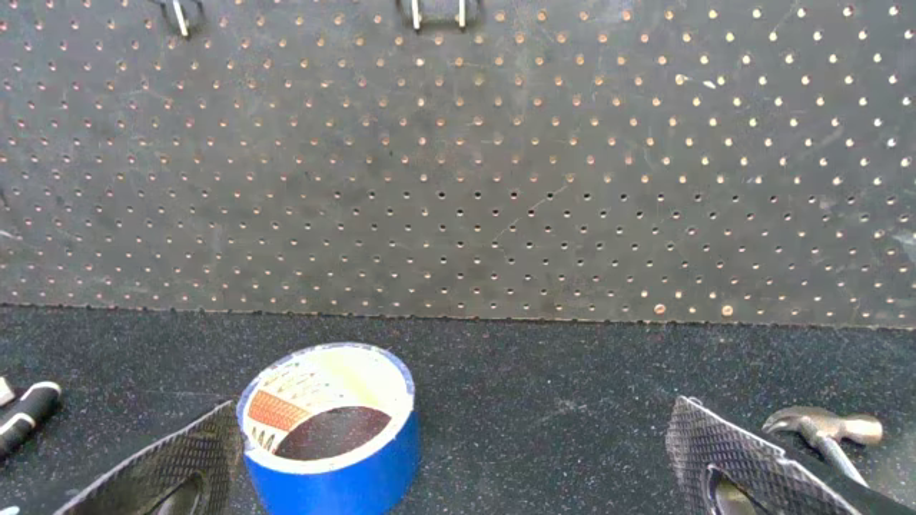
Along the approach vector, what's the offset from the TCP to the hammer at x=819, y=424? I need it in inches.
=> 5
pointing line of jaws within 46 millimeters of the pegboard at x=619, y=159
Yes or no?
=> No
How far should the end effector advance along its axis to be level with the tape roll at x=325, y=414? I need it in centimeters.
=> 14
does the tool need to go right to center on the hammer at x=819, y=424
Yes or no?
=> Yes
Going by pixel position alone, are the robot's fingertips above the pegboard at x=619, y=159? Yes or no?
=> No
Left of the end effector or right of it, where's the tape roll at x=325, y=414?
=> left
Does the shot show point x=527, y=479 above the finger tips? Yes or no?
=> No
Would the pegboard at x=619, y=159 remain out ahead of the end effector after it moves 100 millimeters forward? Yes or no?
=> Yes
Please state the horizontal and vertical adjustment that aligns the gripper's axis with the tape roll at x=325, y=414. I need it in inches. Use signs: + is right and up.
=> -3, -6
